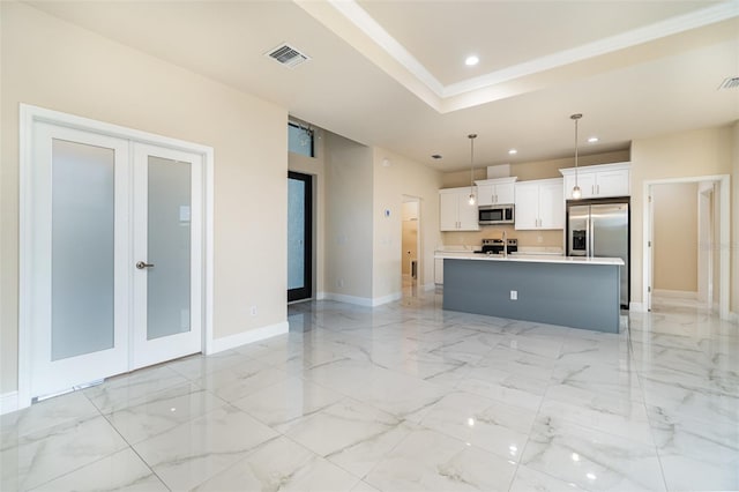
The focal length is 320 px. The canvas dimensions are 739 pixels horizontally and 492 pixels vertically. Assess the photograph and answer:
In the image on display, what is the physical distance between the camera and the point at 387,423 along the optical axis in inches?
84.7

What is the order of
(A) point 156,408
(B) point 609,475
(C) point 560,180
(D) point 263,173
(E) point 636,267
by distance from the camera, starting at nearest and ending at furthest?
(B) point 609,475 → (A) point 156,408 → (D) point 263,173 → (E) point 636,267 → (C) point 560,180

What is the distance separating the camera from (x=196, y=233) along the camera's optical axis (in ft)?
11.2

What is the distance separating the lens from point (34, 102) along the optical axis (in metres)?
2.38

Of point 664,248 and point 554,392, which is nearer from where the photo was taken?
point 554,392

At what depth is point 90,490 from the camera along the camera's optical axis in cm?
159

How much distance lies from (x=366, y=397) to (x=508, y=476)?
1.12m

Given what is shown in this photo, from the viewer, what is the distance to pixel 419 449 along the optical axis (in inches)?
73.9

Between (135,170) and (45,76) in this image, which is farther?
(135,170)

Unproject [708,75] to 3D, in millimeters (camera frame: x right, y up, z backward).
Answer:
(3511, 1764, -3316)

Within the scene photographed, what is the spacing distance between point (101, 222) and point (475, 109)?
14.0ft

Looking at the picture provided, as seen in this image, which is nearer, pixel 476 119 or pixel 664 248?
pixel 476 119

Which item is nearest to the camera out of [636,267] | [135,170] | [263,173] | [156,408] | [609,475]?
[609,475]

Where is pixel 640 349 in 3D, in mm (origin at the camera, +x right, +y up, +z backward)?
(3035, -1158, -3588)

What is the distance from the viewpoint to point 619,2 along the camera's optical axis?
2.64m

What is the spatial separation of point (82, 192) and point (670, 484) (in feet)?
14.4

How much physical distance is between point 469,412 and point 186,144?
138 inches

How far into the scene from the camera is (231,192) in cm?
364

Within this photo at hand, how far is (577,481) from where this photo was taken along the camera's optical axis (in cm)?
162

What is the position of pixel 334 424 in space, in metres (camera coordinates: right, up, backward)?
(-0.24, -1.19, -2.14)

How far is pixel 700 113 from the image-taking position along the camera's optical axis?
434cm

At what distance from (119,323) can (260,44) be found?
9.15 ft

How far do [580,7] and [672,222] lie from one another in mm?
6165
